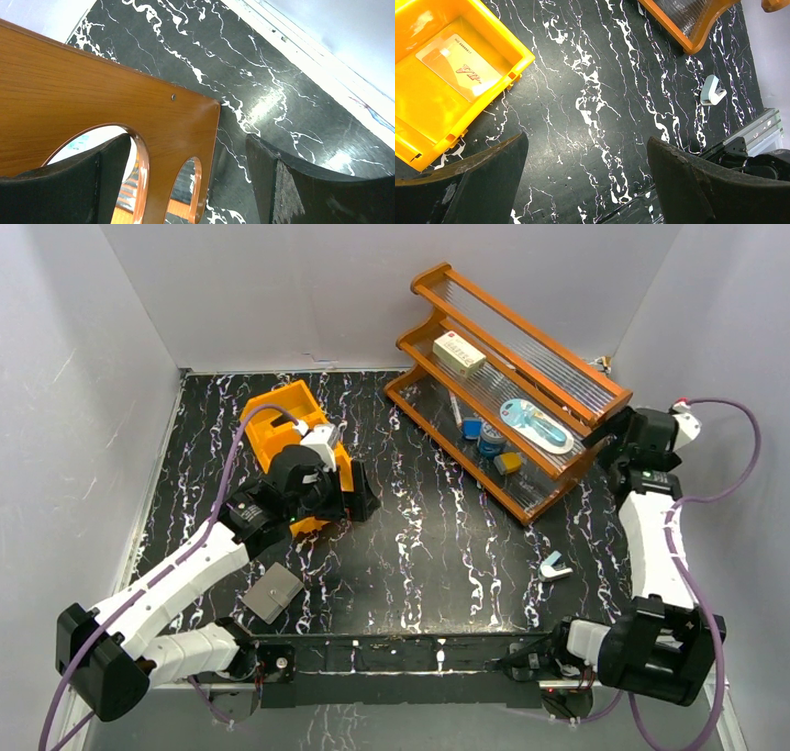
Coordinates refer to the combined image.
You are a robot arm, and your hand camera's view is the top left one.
- Can you see if the wooden rack at (84, 84) is left of the fingertips? Answer yes or no.
= yes
